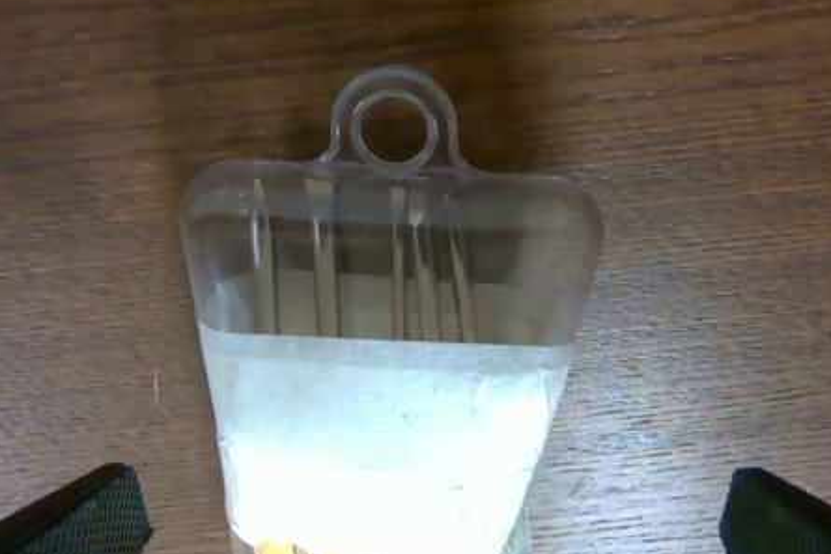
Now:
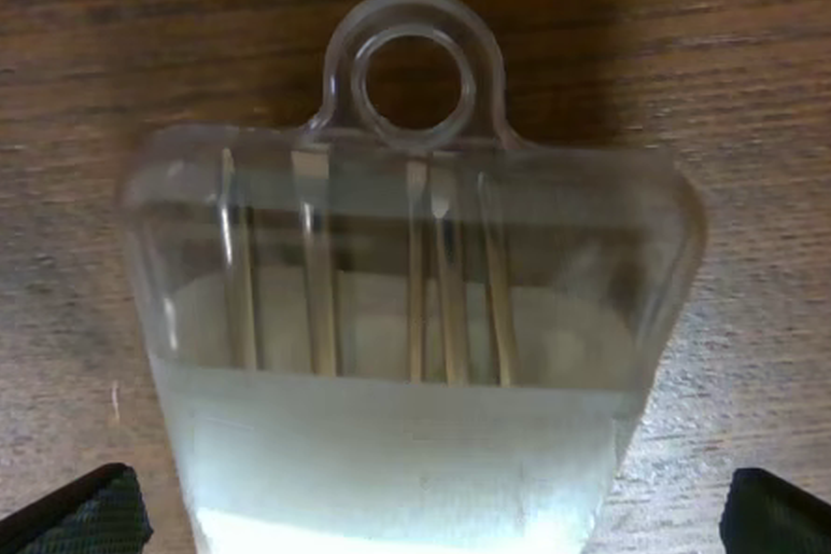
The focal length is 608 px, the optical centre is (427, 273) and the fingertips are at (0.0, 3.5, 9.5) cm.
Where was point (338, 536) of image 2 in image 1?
[341, 463]
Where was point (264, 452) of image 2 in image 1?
[286, 399]
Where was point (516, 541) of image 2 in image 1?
[474, 464]
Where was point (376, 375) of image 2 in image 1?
[369, 337]
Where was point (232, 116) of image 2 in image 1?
[260, 154]
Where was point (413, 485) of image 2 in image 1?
[397, 421]
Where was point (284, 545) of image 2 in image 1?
[298, 478]
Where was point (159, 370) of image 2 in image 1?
[208, 340]
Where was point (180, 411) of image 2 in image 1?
[223, 370]
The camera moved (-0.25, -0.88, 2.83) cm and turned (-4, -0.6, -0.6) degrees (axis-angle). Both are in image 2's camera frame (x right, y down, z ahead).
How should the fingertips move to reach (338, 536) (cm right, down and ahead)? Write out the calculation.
Match in image 1: (341, 463)
Lens distortion: small
With the camera's turn undone = (341, 463) rotated by (4, 0.6, 0.6) degrees = (347, 416)
Disparity in y = 416 - 536 = -120 px
Pixels from centre = 416 - 273 = 143 px
Depth = (focal length × move down - pixels from centre × move ahead) / disparity = (608 × (-0.88) - 143 × 2.83) / (-120) = (-535.04 - 404.69) / (-120) = -939.73 / (-120) = 7.8 cm
Right of the camera = (x - centre x) × depth / focal length = (338 - 427) × 7.8 / 608 = -1.1 cm
Down from the camera = (y - centre y) × depth / focal length = (536 - 273) × 7.8 / 608 = 3.4 cm
From the fingertips = (right, down, depth) - fingertips = (-1.1, 3.4, 7.8) - (0.0, 3.5, 9.5) = (-1.1, -0.1, -1.7) cm
Would closing now pinch that exact spot? yes
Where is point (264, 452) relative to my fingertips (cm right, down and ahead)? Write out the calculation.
Match in image 1: (286, 399)
Lens distortion: small
With the camera's turn undone = (286, 399) rotated by (4, 0.6, 0.6) degrees = (293, 354)
Disparity in y = 354 - 452 = -98 px
Pixels from centre = 354 - 273 = 81 px
Depth = (focal length × move down - pixels from centre × move ahead) / disparity = (608 × (-0.88) - 81 × 2.83) / (-98) = (-535.04 - 229.23) / (-98) = -764.27 / (-98) = 7.8 cm
Right of the camera = (x - centre x) × depth / focal length = (264 - 427) × 7.8 / 608 = -2.1 cm
Down from the camera = (y - centre y) × depth / focal length = (452 - 273) × 7.8 / 608 = 2.3 cm
From the fingertips = (right, down, depth) - fingertips = (-2.1, 2.3, 7.8) - (0.0, 3.5, 9.5) = (-2.1, -1.2, -1.7) cm
Would closing now pinch that exact spot? maybe
